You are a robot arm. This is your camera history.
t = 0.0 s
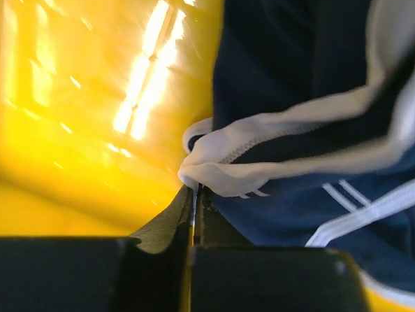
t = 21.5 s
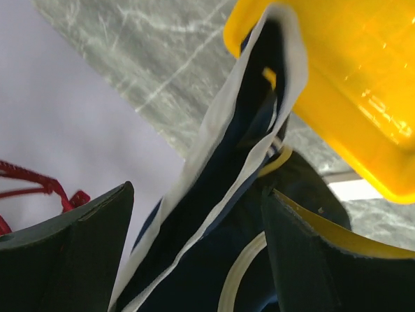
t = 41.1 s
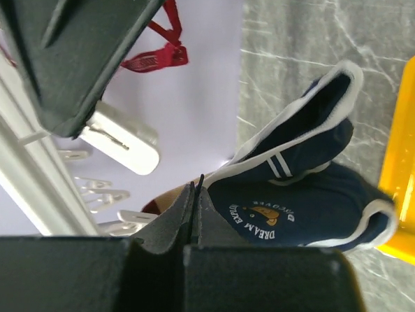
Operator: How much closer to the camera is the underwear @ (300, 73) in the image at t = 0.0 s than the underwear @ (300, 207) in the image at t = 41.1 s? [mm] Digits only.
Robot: 78
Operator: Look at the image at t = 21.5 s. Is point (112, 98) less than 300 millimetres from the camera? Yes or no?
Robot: No.
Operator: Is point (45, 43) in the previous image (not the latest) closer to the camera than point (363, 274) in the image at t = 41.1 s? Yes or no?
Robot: No.
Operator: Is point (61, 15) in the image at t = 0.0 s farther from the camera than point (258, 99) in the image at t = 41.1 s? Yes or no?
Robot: No.
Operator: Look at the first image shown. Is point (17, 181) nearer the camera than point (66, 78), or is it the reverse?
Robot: point (66, 78)
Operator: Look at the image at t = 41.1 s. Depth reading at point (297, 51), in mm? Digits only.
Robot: 508
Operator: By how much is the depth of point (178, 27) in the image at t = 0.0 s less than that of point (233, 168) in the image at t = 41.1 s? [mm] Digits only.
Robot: 56
